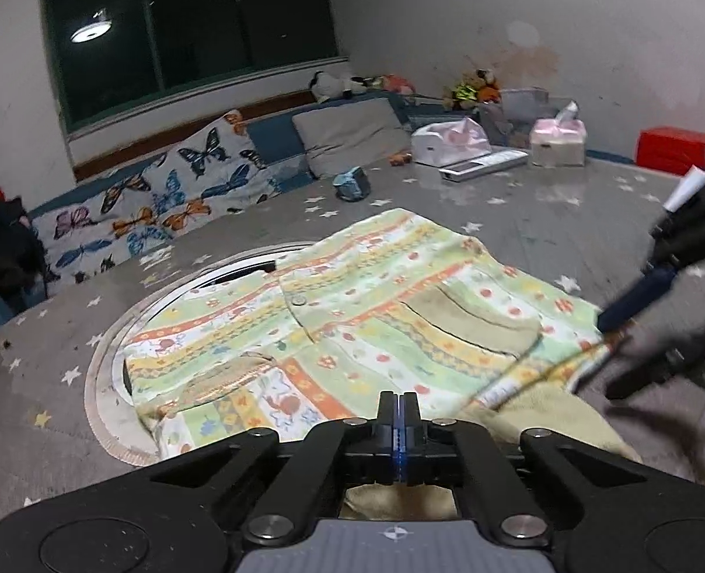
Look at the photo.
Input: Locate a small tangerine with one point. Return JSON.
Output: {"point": null}
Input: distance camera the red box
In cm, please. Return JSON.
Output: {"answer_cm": 115}
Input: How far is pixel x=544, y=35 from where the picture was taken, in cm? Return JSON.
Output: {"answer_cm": 171}
